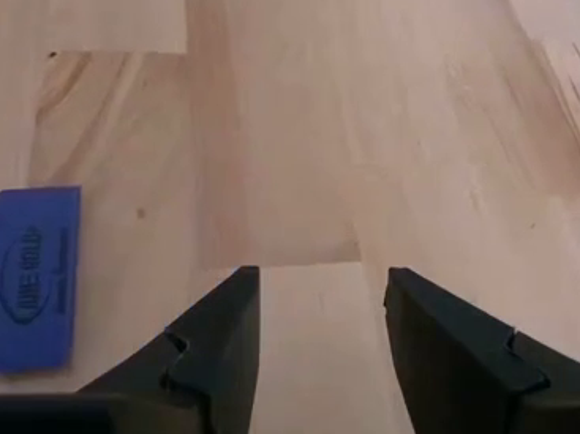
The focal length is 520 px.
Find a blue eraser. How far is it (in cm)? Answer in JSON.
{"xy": [22, 335], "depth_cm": 11.8}
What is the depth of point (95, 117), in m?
0.157
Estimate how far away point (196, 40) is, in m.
0.180
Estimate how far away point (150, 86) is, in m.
0.167
